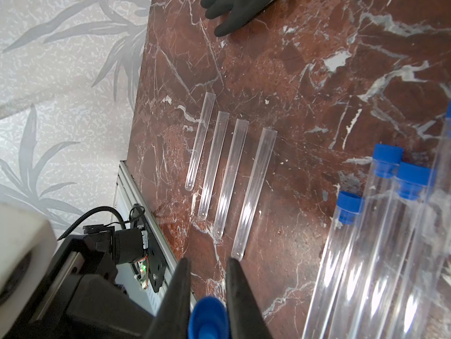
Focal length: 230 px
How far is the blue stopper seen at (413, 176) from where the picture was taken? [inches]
~5.5 in
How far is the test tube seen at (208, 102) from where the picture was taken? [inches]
~13.6 in
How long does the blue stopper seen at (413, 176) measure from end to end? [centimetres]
~2.0 cm
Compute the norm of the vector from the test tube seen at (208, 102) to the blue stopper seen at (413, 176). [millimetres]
~249 mm
